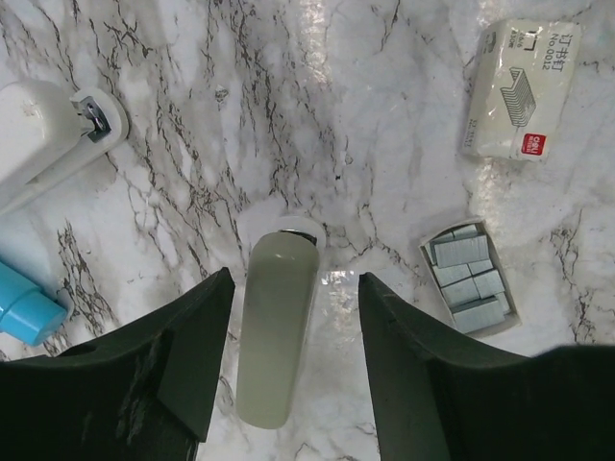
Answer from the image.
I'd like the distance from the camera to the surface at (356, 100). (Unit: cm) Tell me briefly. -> Close to 17.6cm.
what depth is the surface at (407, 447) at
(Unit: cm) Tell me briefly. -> Its depth is about 7.9cm.
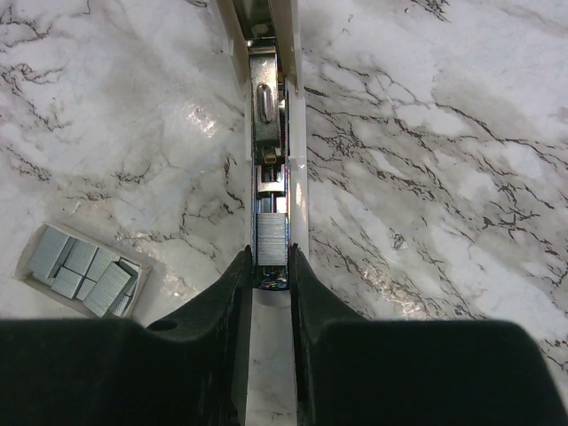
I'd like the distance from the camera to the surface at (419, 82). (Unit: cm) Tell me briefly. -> Close to 17.5cm.
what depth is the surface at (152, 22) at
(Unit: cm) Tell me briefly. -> Its depth is about 18.9cm.
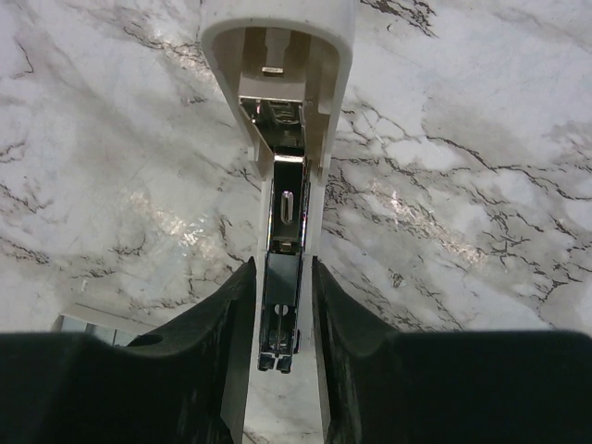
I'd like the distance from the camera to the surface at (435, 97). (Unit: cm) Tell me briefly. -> Close to 17.0cm.
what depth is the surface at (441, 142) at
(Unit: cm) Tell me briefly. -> Its depth is about 17.3cm.
